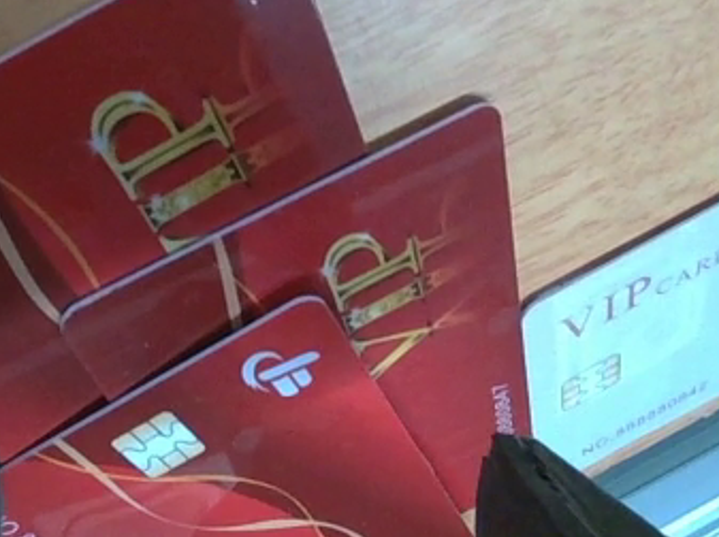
Query: From this vantage point, how far off is the spot at pixel <35, 120> (centimeters)?
Result: Looks like 7.0 centimeters.
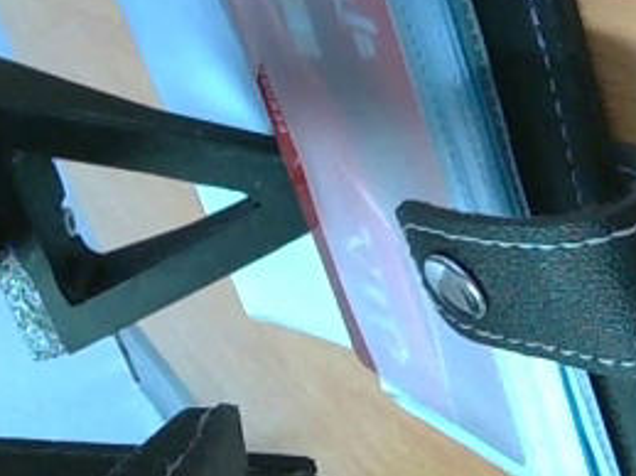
Query: From this vantage point, how far off is the spot at pixel <62, 241> (centimeters)?
Result: Looks like 21.0 centimeters.
